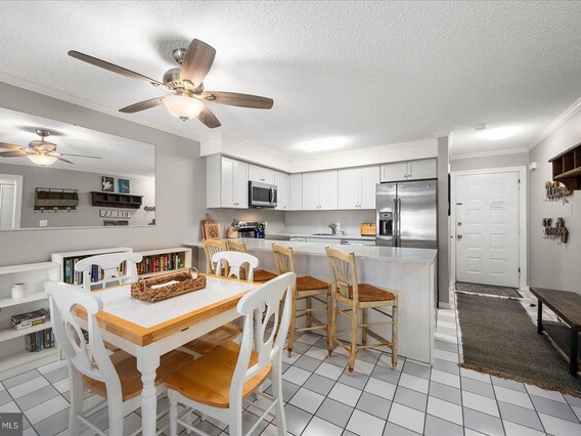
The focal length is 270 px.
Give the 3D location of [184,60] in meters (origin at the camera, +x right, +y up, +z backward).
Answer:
(-0.60, 0.88, -1.51)

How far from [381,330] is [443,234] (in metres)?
1.93

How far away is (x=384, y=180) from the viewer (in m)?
4.48

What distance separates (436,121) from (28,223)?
4346 mm

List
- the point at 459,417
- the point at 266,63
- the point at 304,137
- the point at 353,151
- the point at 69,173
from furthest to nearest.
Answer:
the point at 353,151
the point at 304,137
the point at 69,173
the point at 266,63
the point at 459,417

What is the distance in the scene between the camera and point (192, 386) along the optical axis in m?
1.25

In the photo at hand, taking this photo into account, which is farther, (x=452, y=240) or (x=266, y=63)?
(x=452, y=240)

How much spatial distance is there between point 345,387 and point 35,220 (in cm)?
300

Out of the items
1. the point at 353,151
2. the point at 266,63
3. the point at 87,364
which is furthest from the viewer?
the point at 353,151

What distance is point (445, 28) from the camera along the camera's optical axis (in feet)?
5.64

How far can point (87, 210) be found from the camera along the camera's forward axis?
108 inches

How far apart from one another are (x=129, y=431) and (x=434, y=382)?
2.08 metres

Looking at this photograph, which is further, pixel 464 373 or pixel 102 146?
pixel 102 146

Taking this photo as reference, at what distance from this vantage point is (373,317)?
255 centimetres

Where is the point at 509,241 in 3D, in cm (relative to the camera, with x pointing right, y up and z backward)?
(372, -39, -481)

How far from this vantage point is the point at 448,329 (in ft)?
10.1

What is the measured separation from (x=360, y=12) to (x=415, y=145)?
2.89 metres

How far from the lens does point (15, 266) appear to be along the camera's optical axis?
7.18ft

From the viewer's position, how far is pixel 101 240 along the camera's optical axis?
2.87 metres

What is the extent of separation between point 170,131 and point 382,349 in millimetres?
3504

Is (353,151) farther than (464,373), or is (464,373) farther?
(353,151)

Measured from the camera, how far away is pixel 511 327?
314 cm

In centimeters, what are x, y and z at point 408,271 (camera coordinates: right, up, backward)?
(102, -47, -241)
